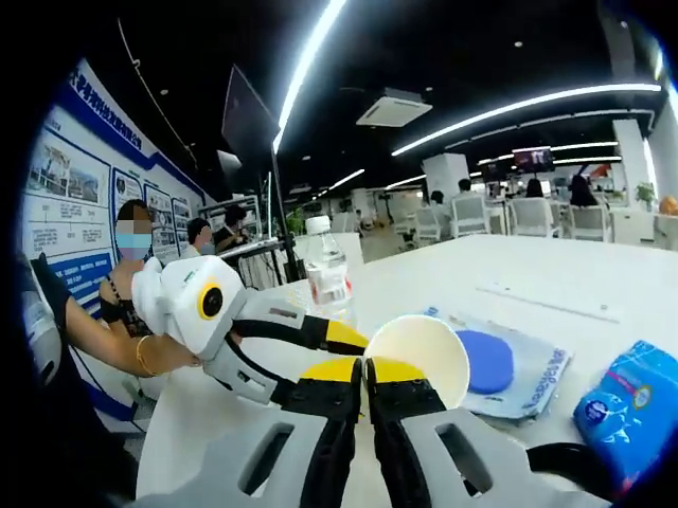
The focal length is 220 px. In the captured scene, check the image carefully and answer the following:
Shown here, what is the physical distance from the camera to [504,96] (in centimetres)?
252.1

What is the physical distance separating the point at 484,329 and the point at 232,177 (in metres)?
1.63

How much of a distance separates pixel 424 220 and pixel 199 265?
3847mm

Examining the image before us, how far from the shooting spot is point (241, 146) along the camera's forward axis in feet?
2.97

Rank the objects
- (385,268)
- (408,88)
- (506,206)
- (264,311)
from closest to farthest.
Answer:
(264,311)
(385,268)
(408,88)
(506,206)

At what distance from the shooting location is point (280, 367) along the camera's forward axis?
0.851ft

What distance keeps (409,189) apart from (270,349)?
17.527ft

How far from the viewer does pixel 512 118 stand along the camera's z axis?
10.244ft

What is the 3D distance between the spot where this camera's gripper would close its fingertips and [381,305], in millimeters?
300

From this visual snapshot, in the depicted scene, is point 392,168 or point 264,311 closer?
point 264,311

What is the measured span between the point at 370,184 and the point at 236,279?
532.3 cm

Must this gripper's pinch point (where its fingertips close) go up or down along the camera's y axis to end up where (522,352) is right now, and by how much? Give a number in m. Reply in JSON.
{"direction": "down", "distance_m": 0.043}

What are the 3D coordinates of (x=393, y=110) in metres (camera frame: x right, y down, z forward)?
(0.493, -2.274, 2.914)

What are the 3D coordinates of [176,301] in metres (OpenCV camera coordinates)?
(-0.122, 0.028, 0.109)

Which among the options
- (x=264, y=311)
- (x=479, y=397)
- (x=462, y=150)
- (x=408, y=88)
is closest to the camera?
(x=479, y=397)

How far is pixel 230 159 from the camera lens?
4.189 ft

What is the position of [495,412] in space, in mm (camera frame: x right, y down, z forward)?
(102, 118, 119)

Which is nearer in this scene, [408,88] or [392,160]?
[408,88]

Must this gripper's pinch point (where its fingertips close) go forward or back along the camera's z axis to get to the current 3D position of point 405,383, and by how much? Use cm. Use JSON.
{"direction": "back", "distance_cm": 4.4}

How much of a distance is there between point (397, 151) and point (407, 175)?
2.035ft

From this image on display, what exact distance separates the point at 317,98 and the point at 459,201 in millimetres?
2494

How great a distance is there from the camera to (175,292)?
0.11 metres

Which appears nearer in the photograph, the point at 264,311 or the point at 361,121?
the point at 264,311

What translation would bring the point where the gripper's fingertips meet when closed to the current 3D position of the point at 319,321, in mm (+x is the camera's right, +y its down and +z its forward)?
(-49, 1, 64)

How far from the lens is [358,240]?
2244 mm

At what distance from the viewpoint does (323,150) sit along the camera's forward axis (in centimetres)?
464.1

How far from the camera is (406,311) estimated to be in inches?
14.80
